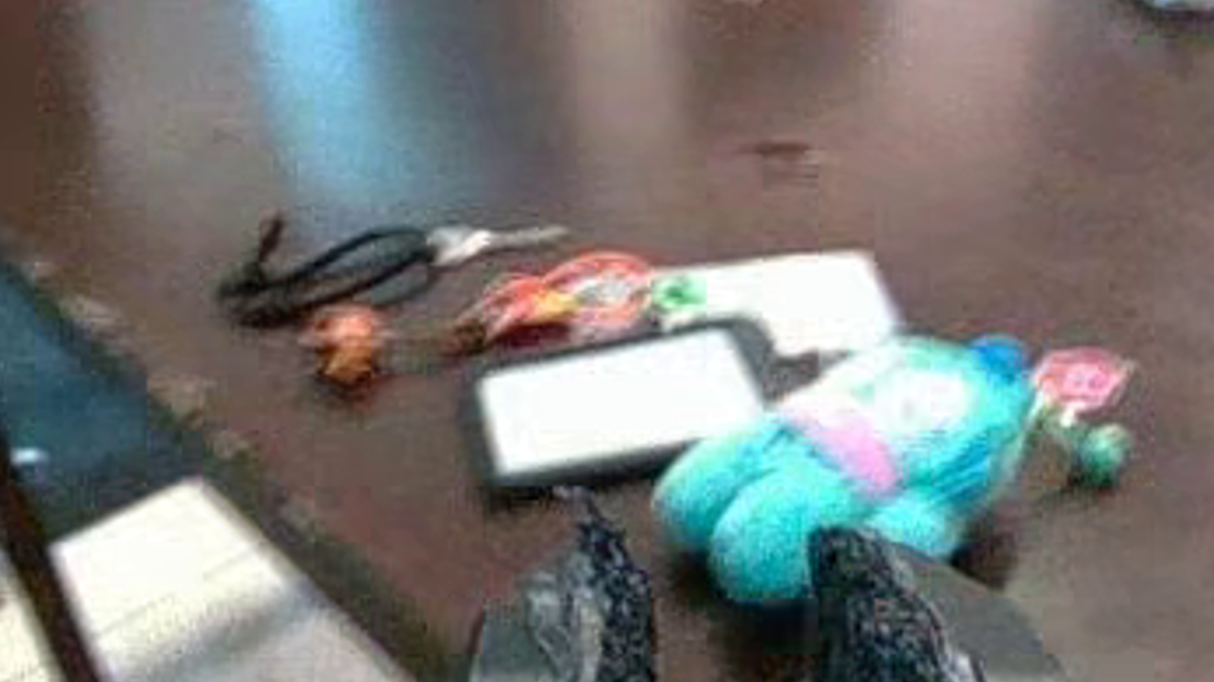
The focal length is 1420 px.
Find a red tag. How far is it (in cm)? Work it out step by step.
Pixel: (1079, 379)
Opposite edges: (1042, 358), (1117, 396)
Size in the image = sqrt((1117 - 1042)^2 + (396 - 358)^2) = 84 px
Real size: about 2.6 cm
Distance from the camera = focal length * real size / size in the image = 1420 * 2.6 / 84 = 44.0 cm
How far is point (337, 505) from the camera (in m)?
0.412
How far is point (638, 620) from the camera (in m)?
0.095
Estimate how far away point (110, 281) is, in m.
0.532
